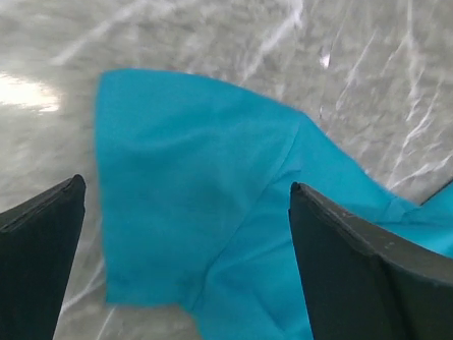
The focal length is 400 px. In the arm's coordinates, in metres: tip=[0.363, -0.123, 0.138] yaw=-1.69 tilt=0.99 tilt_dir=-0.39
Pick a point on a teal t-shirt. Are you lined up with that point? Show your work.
Teal t-shirt: at (204, 232)
Where the gripper would land if it went straight down: (129, 178)
Gap right in the picture ≈ 0.047 m
Gap up in the picture ≈ -0.035 m
Picture right, in the arm's axes = (cos(yaw), sin(yaw)) = (cos(-1.69), sin(-1.69)) = (-0.119, -0.993)
Picture up, in the arm's axes = (-sin(yaw), cos(yaw)) = (0.993, -0.119)
Move = gap right × picture right + gap up × picture up = 0.047 × (-0.119, -0.993) + (-0.035) × (0.993, -0.119) = (-0.040, -0.043) m
New position = tip + move = (0.363, -0.123) + (-0.040, -0.043) = (0.323, -0.166) m
Distance to move = √((-0.040)² + (-0.043)²) = 0.059 m
Lined up (within 0.02 m)? 0.059 ≥ 0.02, so no
